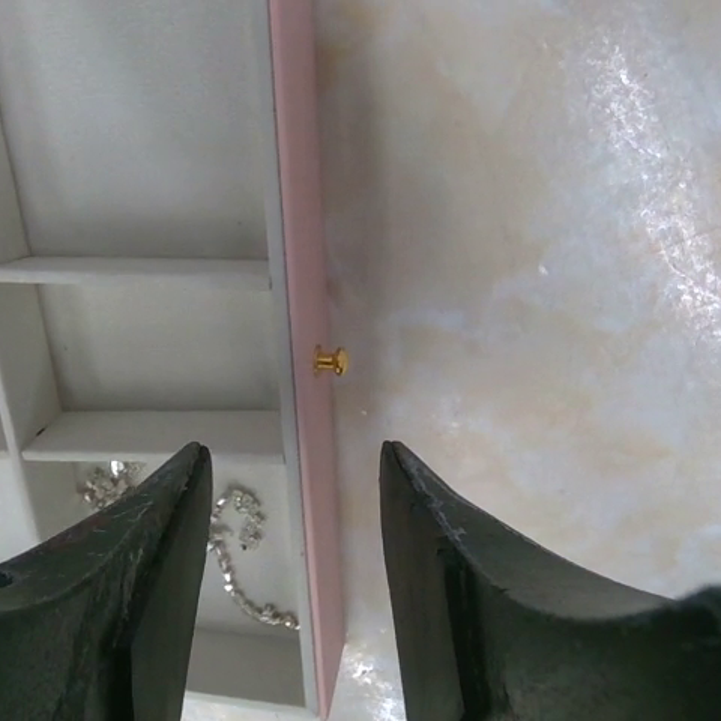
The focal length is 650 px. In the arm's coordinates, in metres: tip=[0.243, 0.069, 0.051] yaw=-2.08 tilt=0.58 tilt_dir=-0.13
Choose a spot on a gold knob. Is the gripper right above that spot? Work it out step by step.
Gold knob: pixel (332, 361)
Going straight down, the gripper lands at: (307, 432)
Error right in the image ≈ 0.002 m
Error up in the image ≈ 0.014 m
Image right, in the arm's axes = (cos(yaw), sin(yaw)) = (cos(-2.08), sin(-2.08)) = (-0.487, -0.873)
Image up, in the arm's axes = (-sin(yaw), cos(yaw)) = (0.873, -0.487)
Move = error right * image right + error up * image up = 0.002 * (-0.487, -0.873) + 0.014 * (0.873, -0.487) = (0.011, -0.009) m
Goal = tip + move = (0.243, 0.069) + (0.011, -0.009) = (0.254, 0.060) m
Distance to move = sqrt(0.011^2 + (-0.009)^2) = 0.014 m
Lined up (within 0.02 m)? 0.014 < 0.02, so yes
